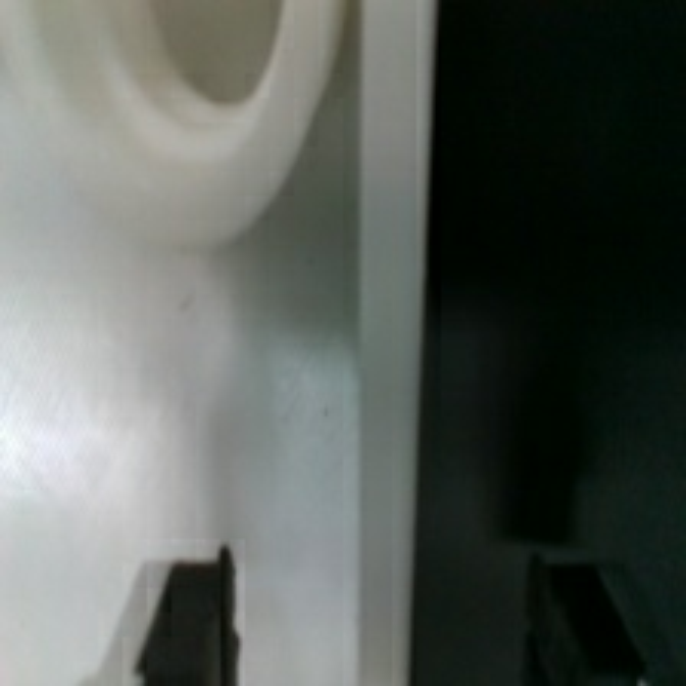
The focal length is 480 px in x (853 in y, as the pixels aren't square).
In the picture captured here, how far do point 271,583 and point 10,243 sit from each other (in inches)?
2.42

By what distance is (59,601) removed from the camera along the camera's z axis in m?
0.11

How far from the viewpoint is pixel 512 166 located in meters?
0.08

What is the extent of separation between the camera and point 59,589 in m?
0.11

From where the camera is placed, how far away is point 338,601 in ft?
0.34

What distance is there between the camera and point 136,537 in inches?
4.03

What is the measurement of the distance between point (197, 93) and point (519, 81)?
53 millimetres

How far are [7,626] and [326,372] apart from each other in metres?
0.08

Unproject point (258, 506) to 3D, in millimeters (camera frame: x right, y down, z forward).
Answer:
(-18, 19, 99)

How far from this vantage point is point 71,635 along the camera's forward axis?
0.11 metres

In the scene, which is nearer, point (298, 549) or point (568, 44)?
point (568, 44)

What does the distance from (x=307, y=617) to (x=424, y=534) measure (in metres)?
0.03

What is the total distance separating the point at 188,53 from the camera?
80mm

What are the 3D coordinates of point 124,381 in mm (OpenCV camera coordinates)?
(-43, 5, 94)

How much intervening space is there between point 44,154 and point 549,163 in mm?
87

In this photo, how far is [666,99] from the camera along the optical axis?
7.7cm

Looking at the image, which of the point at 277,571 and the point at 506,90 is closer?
the point at 506,90

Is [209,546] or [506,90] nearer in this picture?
[506,90]

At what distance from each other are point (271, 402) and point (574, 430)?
58 millimetres

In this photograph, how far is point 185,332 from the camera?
3.59 inches

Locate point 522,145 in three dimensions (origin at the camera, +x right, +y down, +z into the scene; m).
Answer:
(0.029, -0.018, 0.081)
